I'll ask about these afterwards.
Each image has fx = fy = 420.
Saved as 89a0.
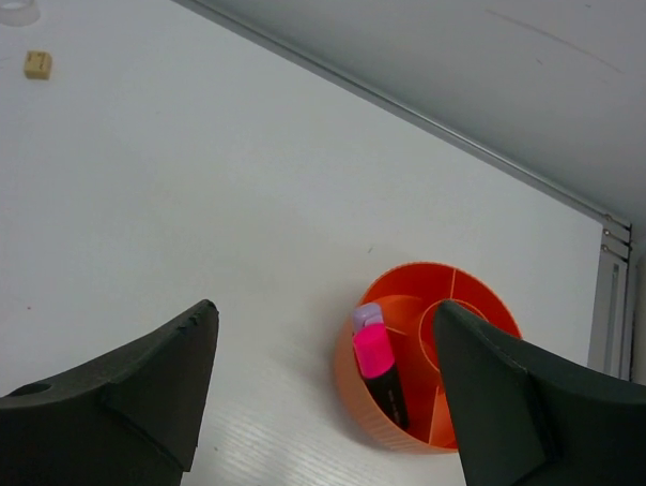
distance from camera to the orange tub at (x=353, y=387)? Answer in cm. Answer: approx. 32.2cm
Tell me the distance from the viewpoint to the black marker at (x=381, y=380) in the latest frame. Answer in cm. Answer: approx. 29.8cm
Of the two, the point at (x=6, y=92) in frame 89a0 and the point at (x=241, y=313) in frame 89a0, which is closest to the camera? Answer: the point at (x=241, y=313) in frame 89a0
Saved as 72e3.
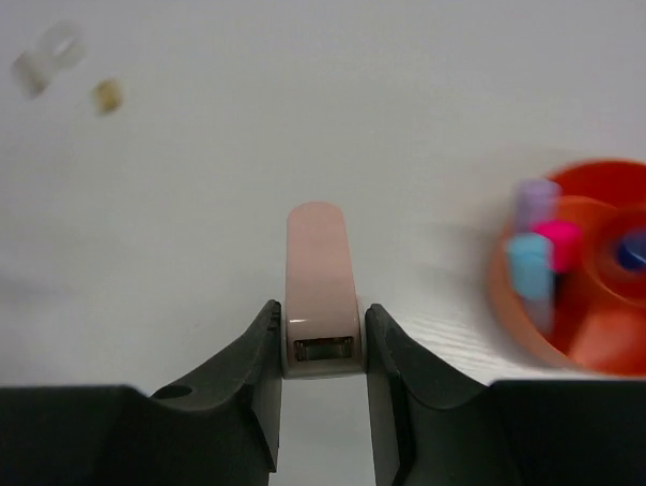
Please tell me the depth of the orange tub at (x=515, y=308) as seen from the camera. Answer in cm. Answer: approx. 28.9cm
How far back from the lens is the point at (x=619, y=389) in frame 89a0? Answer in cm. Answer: approx. 6.8cm
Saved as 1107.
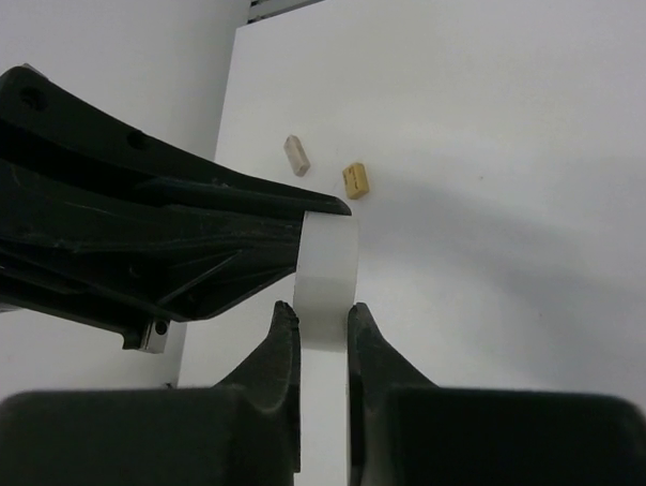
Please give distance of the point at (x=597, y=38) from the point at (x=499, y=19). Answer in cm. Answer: approx. 8.1cm
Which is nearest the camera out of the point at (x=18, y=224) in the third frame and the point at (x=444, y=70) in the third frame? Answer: the point at (x=18, y=224) in the third frame
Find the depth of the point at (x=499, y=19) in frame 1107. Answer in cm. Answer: approx. 32.7cm
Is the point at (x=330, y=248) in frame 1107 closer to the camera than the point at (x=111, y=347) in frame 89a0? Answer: yes
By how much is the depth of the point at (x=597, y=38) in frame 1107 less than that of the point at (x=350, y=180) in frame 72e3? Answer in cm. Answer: 14.9cm
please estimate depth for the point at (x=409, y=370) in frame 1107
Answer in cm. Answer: approx. 8.9cm
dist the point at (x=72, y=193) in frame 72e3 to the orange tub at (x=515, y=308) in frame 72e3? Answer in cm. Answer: approx. 46.6cm
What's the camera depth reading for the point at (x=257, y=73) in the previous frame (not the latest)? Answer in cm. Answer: approx. 47.1cm
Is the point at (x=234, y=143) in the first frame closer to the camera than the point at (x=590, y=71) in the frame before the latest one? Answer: no
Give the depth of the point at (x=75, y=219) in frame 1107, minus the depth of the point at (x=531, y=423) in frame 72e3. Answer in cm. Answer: 9.5cm
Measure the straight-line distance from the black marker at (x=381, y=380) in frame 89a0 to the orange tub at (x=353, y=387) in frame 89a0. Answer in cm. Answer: approx. 3.4cm
